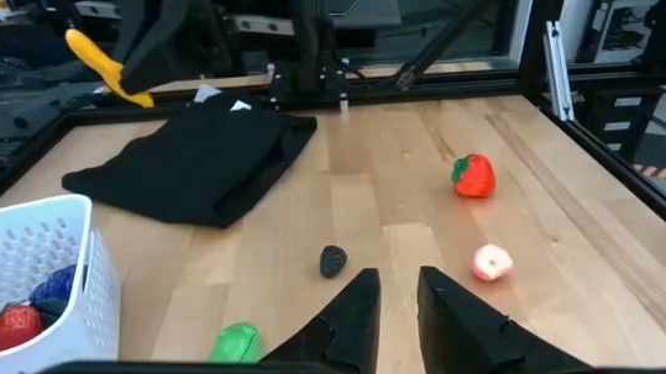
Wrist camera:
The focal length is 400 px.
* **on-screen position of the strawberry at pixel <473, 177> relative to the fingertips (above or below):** above
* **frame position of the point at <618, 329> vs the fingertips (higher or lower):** lower
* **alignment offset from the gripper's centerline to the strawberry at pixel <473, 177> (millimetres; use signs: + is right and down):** 103, 47
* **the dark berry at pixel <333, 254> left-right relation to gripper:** left
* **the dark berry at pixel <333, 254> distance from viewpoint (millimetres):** 343
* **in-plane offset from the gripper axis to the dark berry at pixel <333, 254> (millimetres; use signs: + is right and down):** -37, 93
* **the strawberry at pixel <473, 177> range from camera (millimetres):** 412
